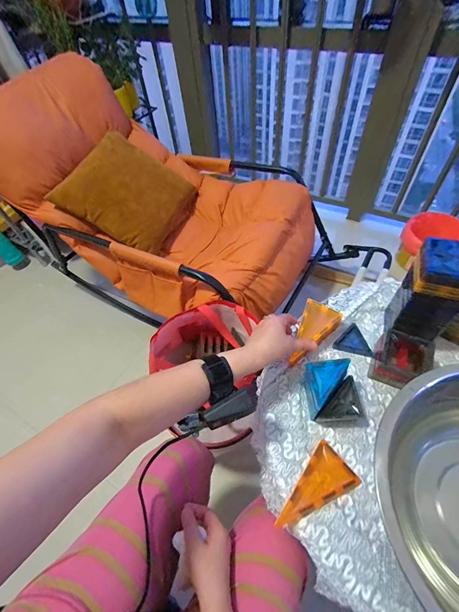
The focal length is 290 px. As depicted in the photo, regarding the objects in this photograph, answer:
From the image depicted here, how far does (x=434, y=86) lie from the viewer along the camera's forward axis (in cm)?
106.3

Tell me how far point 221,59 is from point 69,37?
0.695 metres

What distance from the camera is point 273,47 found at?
132.4 centimetres

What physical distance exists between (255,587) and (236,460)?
0.602 m

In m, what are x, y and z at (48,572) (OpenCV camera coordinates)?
(-0.278, 0.408, 0.450)

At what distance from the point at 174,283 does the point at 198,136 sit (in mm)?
1416

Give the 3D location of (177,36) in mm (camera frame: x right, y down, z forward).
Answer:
(-245, -1277, 1390)

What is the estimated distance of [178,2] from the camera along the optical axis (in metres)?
1.269

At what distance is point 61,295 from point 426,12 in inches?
89.40

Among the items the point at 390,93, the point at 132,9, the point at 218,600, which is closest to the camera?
the point at 218,600

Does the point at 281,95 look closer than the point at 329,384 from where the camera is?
No

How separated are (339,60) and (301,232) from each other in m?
0.642

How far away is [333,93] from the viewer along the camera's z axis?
1178mm

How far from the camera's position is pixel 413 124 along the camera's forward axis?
3.920ft

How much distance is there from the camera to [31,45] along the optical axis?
60.32 inches

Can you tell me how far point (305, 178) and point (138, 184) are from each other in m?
0.806

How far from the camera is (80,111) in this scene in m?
1.098

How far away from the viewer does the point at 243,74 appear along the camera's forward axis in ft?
5.015

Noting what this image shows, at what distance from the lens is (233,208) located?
3.841 ft

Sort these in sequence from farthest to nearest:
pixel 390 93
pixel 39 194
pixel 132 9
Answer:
1. pixel 132 9
2. pixel 390 93
3. pixel 39 194

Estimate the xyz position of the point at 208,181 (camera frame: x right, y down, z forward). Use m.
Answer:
(-0.092, -0.537, 1.262)

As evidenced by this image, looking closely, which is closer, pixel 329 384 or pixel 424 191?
pixel 329 384

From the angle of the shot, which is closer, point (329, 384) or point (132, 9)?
point (329, 384)
